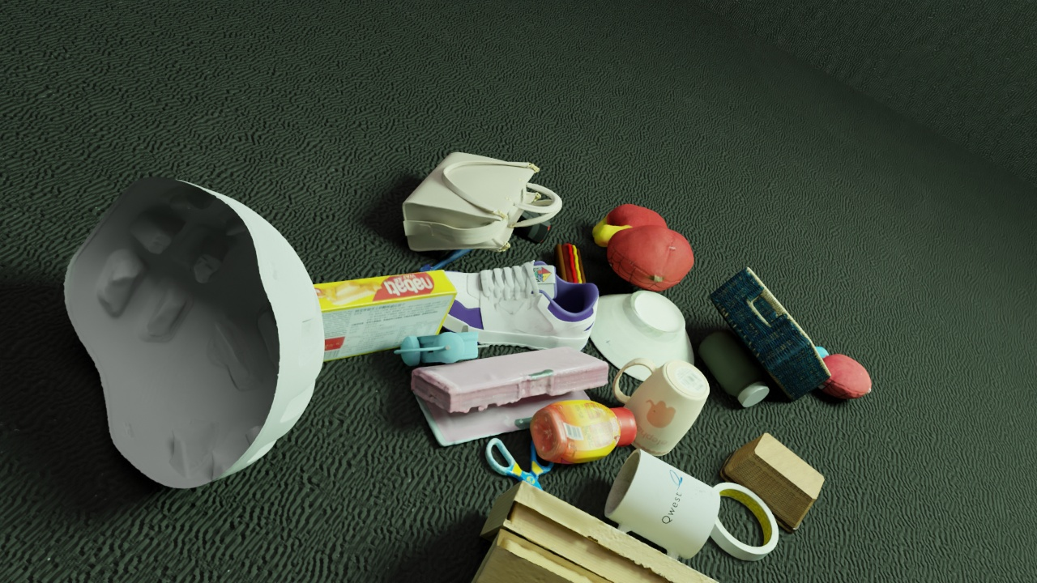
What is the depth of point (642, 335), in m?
1.040
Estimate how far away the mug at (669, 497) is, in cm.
81.2
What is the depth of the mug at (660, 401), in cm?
92.8
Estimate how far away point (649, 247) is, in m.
1.097
